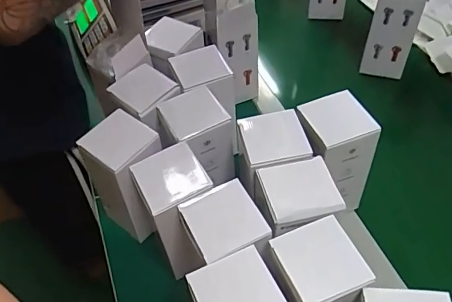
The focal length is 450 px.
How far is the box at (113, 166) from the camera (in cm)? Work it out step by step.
Opposite edges: (102, 120), (152, 232)
Real size ≈ 15.7 cm
Size in pixels = √((152 − 102)² + (232 − 120)²) = 123 px
Depth = focal length × real size ÷ size in pixels = 450 × 15.7 ÷ 123 = 57.4 cm
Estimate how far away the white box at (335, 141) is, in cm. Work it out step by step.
Opposite edges: (298, 105), (357, 208)
Real size ≈ 14.7 cm
Size in pixels = √((357 − 298)² + (208 − 105)²) = 119 px
Depth = focal length × real size ÷ size in pixels = 450 × 14.7 ÷ 119 = 55.6 cm
